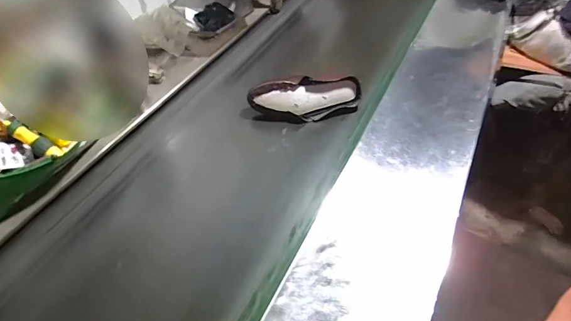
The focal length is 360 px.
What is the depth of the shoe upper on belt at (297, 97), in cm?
87.5
